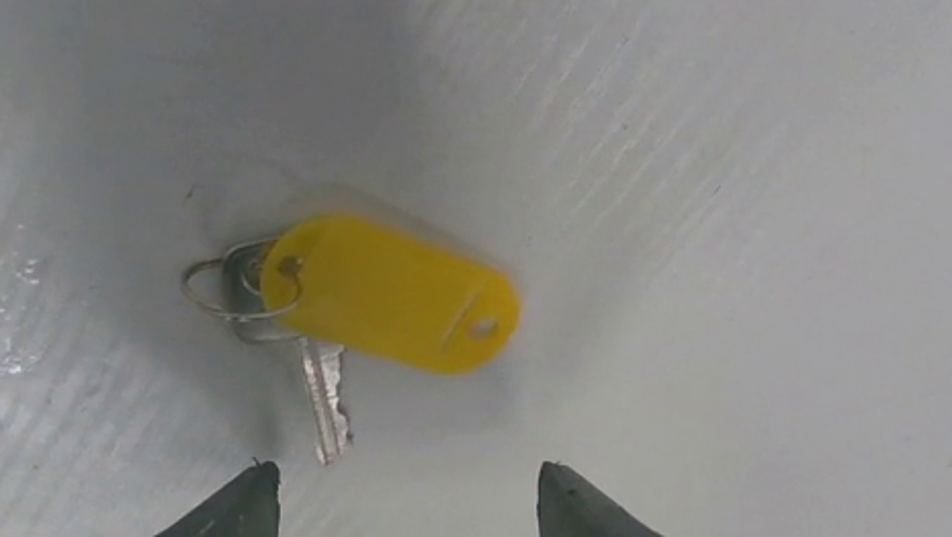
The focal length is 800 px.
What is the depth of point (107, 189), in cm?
11.4
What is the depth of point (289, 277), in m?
0.12
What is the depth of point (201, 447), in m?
0.15
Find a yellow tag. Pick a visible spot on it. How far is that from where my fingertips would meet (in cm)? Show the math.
Where the fingertips would meet: at (406, 480), depth ≈ 14.9 cm
Yellow tag: at (377, 292), depth ≈ 13.1 cm
Ahead = object depth - fingertip depth = 13.1 - 14.9 = -1.8 cm
Right of the fingertips ≈ -0.5 cm
Down from the fingertips ≈ -3.3 cm
Total distance = √(ahead² + right² + down²) = √((-1.8)² + (-0.5)² + (-3.3)²) = 3.8 cm
